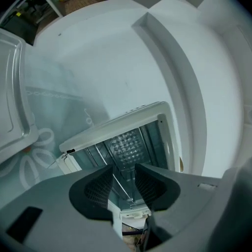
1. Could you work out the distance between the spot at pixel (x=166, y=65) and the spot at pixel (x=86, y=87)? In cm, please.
61.9 centimeters
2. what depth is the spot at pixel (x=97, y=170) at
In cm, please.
7.6 centimeters
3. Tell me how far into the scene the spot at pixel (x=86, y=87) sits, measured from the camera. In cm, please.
45.2 centimeters
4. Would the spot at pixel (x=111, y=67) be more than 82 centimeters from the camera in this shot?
no
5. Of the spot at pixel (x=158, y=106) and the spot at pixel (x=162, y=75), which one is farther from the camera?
the spot at pixel (x=162, y=75)
